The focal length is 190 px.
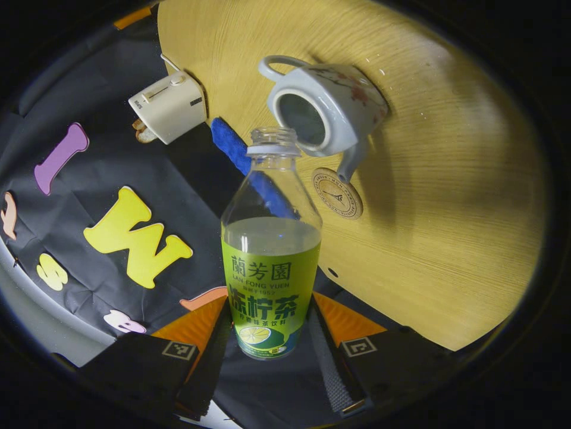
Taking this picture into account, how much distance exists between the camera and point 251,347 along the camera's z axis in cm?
10.7

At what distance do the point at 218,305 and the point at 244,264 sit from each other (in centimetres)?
5.5

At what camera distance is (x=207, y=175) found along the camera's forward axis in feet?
1.790

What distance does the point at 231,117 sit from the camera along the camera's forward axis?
0.355m

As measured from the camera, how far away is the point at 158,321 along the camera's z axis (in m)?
0.580

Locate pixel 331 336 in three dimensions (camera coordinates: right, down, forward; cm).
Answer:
(2.5, 7.1, 7.7)

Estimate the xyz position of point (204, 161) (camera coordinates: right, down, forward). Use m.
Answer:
(-0.249, -0.189, 0.533)

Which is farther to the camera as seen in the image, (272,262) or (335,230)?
(335,230)

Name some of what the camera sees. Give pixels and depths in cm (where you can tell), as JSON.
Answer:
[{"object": "cloth", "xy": [230, 143], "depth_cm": 42.4}, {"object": "white teapot", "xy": [329, 108]}, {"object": "clear water bottle", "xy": [271, 268]}, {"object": "toaster", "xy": [169, 108], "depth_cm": 27.7}, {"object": "round wooden coaster", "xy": [336, 193]}]

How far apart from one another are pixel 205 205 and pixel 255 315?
530mm

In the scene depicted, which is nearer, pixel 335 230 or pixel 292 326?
pixel 292 326

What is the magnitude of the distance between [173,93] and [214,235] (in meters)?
0.494

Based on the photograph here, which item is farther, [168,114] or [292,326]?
[168,114]

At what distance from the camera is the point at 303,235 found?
9.3 centimetres

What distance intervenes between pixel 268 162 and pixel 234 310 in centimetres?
10.4

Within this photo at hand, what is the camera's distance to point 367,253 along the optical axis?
13.58 inches

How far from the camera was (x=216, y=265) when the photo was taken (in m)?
0.620

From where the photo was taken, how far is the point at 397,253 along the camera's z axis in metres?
0.260
